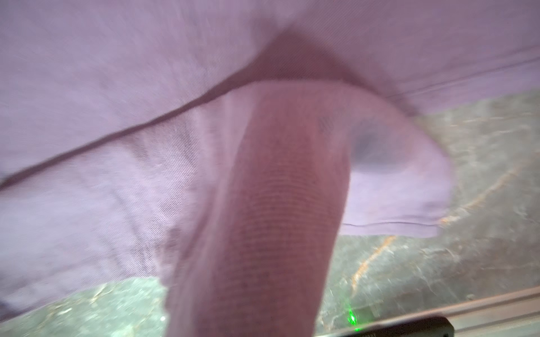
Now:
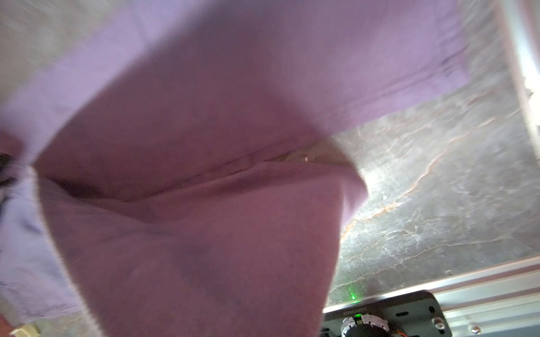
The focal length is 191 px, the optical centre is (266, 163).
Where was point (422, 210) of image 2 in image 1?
[474, 229]
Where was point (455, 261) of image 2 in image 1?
[480, 286]
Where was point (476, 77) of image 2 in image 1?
out of view
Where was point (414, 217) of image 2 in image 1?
[463, 236]
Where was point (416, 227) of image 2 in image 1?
[460, 246]
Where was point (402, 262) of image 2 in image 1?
[429, 284]
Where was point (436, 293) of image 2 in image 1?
[450, 317]
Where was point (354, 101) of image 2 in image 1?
[460, 68]
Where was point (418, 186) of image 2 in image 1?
[483, 199]
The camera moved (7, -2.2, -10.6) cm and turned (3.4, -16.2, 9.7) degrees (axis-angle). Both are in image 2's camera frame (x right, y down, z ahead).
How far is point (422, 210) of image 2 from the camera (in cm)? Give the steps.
Same point in image 1: (474, 229)
Lens distortion: small
With the camera's turn undone = (474, 229) rotated by (-3.4, 16.2, -9.7) degrees = (678, 219)
Disparity in x = 678 - 422 = 256 px
Pixels from centre = 678 - 266 = 412 px
Depth = (focal length * move right - pixels from centre * move ahead) / disparity = (191 * 7 - 412 * (-10.6)) / 256 = (1337 - (-4367.2)) / 256 = 5704.2 / 256 = 22.3 cm
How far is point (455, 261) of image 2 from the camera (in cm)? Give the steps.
Same point in image 1: (480, 286)
Lens distortion: small, but non-square pixels can throw off triangulation
Depth ≈ 23.0 cm
